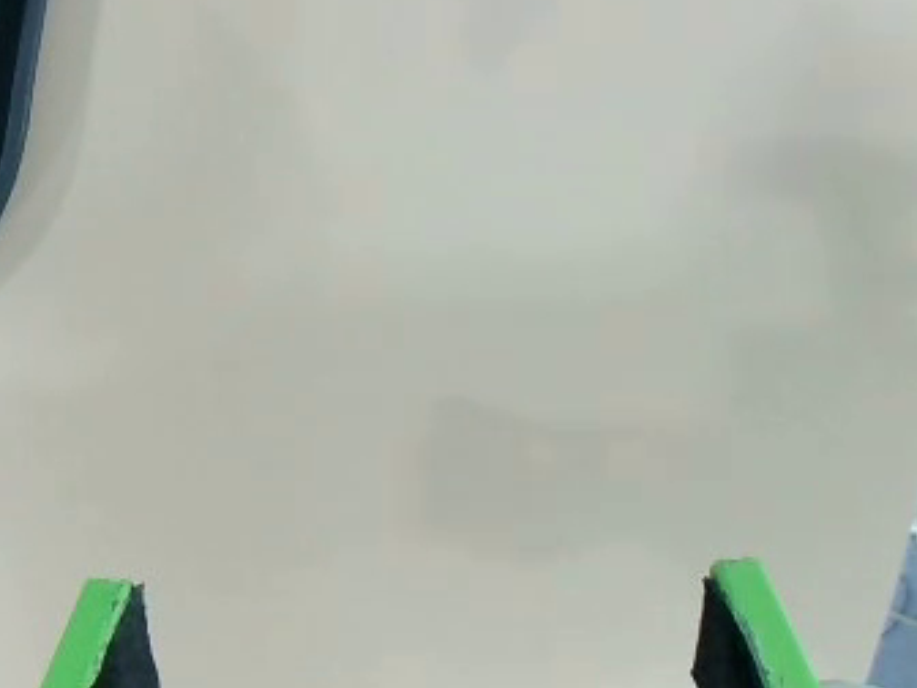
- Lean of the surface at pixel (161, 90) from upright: 90°
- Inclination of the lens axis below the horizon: 69°
